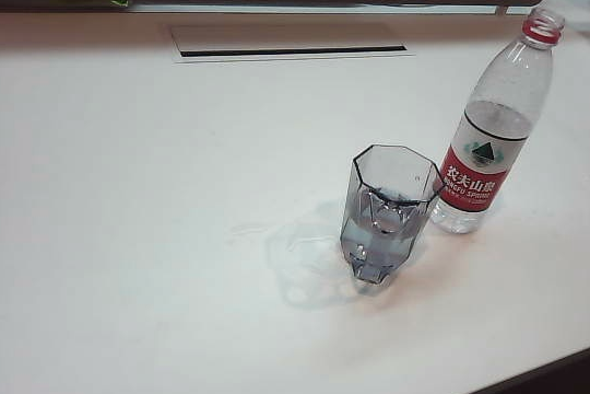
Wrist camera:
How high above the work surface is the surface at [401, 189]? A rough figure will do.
8 cm
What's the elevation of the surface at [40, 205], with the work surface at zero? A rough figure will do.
0 cm
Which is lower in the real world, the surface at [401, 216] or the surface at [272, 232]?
the surface at [272, 232]
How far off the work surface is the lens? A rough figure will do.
36 cm
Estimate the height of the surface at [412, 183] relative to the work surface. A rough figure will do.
8 cm
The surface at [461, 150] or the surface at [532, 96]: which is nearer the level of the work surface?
the surface at [461, 150]
